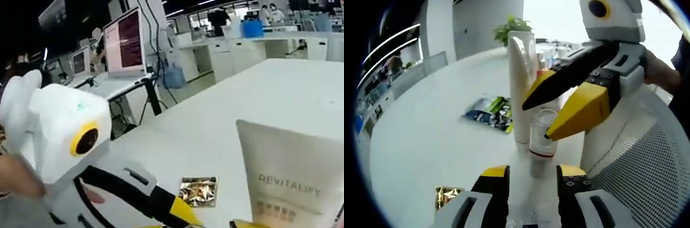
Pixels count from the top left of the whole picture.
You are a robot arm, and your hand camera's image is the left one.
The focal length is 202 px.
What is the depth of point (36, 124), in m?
0.097
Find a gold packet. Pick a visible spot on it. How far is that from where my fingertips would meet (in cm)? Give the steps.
Where the fingertips would meet: at (215, 215), depth ≈ 12.8 cm
Gold packet: at (198, 190), depth ≈ 32.1 cm
Forward = object depth − fingertip depth = 32.1 − 12.8 = 19.3 cm
Right of the fingertips ≈ -1.1 cm
Down from the fingertips ≈ 3.8 cm
Straight-line distance = √(forward² + right² + down²) = √(19.3² + (-1.1)² + 3.8²) = 19.7 cm
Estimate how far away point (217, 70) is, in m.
3.160
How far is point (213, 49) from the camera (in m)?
2.985
